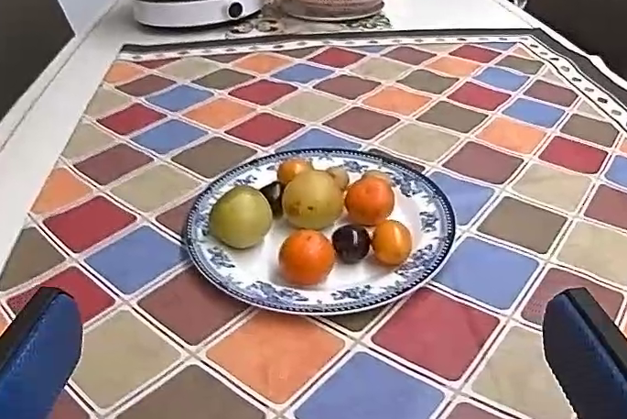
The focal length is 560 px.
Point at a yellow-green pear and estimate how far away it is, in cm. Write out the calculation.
Position in the image: (310, 200)
Endpoints: (283, 196), (342, 201)
Span in pixels = sqrt((342 - 283)^2 + (201 - 196)^2) = 59 px
Physical span: about 4.7 cm
Distance = focal length * physical span / span in pixels = 560 * 4.7 / 59 = 44.6 cm
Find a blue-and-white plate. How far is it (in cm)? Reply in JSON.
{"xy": [416, 276], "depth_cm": 39.1}
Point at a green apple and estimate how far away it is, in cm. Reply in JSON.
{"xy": [239, 216], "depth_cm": 42.0}
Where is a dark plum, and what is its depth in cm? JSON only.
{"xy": [351, 244], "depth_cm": 41.6}
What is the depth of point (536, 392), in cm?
30.4
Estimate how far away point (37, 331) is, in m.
0.094
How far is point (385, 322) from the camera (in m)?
0.369
